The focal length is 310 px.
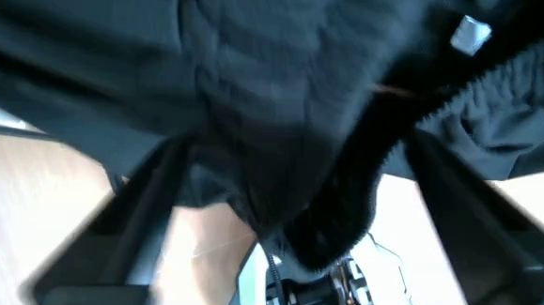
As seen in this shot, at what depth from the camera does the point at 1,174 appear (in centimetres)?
116.2

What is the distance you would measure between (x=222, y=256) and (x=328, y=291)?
415 mm

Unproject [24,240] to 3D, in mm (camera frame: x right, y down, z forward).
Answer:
(-928, 332, 1147)

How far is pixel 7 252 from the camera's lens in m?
1.142

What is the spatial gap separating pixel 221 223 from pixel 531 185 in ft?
4.061

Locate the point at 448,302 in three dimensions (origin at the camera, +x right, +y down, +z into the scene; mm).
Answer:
(695, 592, 1188)

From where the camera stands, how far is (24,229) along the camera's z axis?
3.775 ft

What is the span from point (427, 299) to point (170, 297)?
0.991 m

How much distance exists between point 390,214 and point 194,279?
79.9 centimetres

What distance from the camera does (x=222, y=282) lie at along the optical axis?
3.805 feet

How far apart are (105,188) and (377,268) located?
1026mm

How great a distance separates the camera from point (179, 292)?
115.1 centimetres

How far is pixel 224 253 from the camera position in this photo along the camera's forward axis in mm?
1169

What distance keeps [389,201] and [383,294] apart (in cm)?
35.7

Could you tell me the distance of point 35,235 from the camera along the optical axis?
3.773 feet

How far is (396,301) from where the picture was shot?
997 mm

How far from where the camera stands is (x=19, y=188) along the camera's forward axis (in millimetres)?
1161

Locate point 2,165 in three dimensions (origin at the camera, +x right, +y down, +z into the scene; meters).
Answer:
(-1.025, 0.050, 1.165)
